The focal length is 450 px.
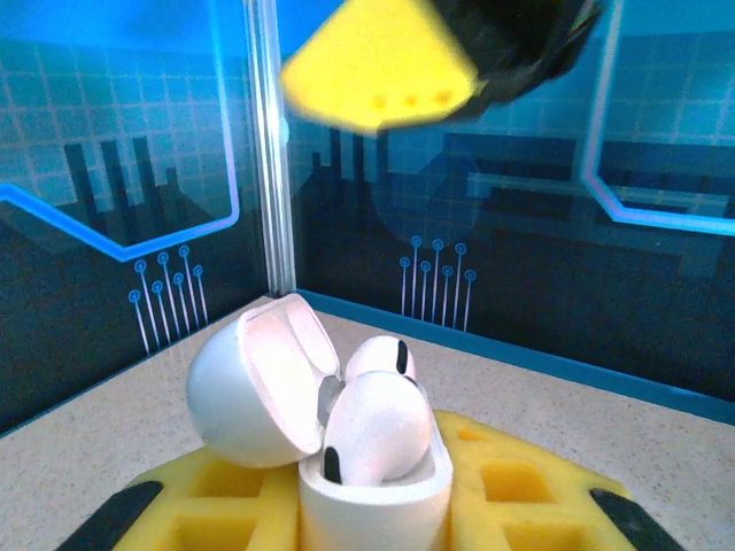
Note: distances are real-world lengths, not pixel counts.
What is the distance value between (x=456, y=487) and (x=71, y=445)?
0.551m

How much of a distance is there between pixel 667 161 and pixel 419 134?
30.8 cm

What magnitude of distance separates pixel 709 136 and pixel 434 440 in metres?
0.568

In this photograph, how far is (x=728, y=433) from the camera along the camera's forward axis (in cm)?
48.4

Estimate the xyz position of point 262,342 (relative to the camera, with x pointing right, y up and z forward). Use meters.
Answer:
(-0.016, -0.010, 0.068)

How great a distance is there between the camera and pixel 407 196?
0.685 meters

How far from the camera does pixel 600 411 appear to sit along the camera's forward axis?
0.517 meters

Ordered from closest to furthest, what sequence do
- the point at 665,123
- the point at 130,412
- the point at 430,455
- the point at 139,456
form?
the point at 430,455
the point at 139,456
the point at 665,123
the point at 130,412

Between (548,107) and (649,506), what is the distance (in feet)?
1.445

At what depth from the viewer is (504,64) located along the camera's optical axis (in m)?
0.144

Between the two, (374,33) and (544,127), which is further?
(544,127)

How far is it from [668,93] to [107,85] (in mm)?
649

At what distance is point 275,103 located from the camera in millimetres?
732

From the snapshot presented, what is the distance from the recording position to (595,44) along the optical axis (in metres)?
0.499

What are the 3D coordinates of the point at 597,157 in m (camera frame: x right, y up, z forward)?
(0.278, 0.141, 0.535)

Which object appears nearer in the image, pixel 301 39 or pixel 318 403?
pixel 318 403

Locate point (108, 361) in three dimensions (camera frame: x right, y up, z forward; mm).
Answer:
(-356, -119, 609)

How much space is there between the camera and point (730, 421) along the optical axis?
20.52 inches

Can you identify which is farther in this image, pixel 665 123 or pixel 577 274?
pixel 577 274

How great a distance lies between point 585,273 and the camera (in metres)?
0.586

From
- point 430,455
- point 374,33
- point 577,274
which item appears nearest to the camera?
point 430,455

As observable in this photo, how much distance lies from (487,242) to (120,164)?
1.659 feet

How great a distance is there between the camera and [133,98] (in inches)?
22.49
